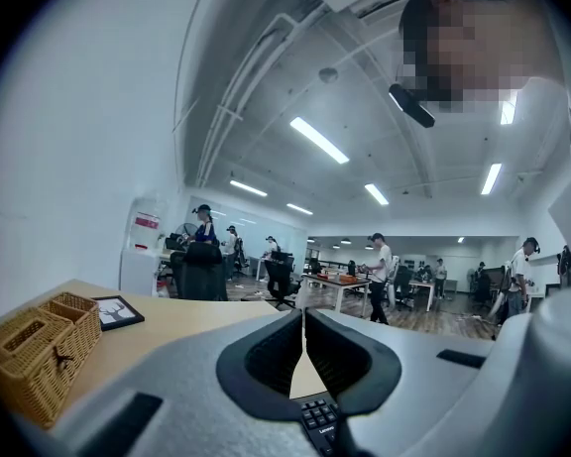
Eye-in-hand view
Can you tell how far the spot at (222,285) is from the camera, in feet? 4.2 ft
Can you tell how far the spot at (424,143) is from the camera, in feet? 6.2 ft
Can you tell how far the spot at (278,231) is from the camera, in feet? 18.2 ft
